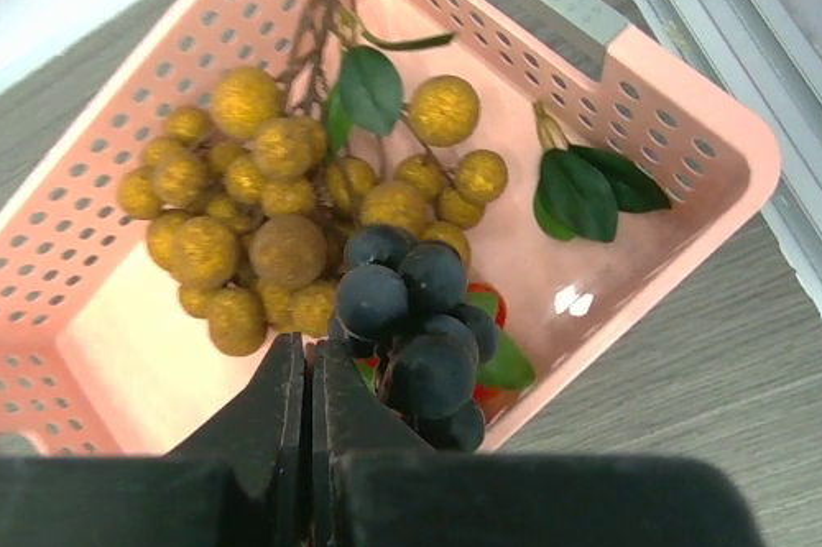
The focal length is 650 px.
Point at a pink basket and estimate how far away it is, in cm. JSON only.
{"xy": [55, 339], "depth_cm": 35.9}
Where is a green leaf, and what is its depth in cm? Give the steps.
Location: (369, 78)
Opposite edges: (369, 48), (369, 132)
Apparent size = 132 - 48 = 84 px
True size ≈ 3.4 cm
Distance = focal length × true size / apparent size = 650 × 3.4 / 84 = 26.3 cm
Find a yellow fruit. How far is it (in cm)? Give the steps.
Location: (446, 102)
Opposite edges: (408, 111), (479, 111)
Apparent size = 479 - 408 = 71 px
True size ≈ 2.6 cm
Distance = focal length × true size / apparent size = 650 × 2.6 / 71 = 23.8 cm
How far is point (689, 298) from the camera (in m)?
0.256
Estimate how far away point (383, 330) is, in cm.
14.1
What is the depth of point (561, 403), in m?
0.268
